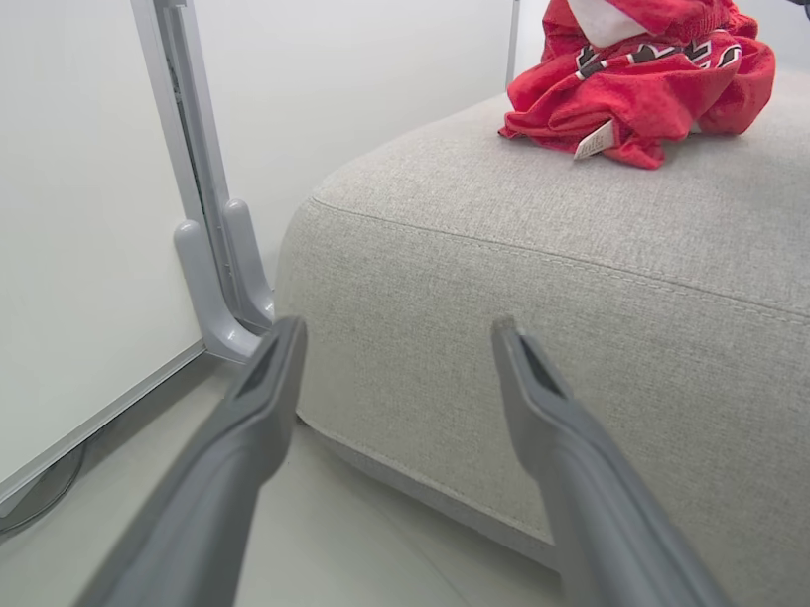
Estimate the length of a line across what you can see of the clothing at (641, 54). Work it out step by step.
Actual size ≈ 17.1 cm
Edges: (546, 34), (771, 82)
Apparent size = sqrt((771 - 546)^2 + (82 - 34)^2) = 230 px
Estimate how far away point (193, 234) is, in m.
0.599
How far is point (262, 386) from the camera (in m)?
0.088
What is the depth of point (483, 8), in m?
1.173
